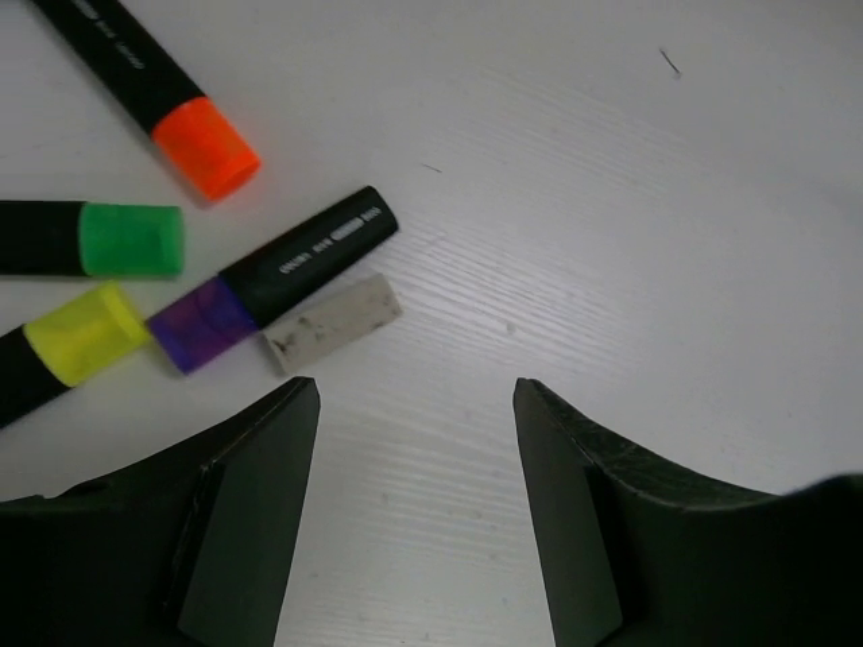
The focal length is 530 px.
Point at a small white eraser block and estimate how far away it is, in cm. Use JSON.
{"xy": [304, 337], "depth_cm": 21.0}
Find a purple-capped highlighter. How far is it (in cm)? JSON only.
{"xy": [267, 282], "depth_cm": 20.3}
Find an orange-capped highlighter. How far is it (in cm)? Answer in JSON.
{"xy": [157, 93], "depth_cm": 19.8}
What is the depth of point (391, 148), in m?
0.24
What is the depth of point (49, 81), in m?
0.20
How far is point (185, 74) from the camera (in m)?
0.20
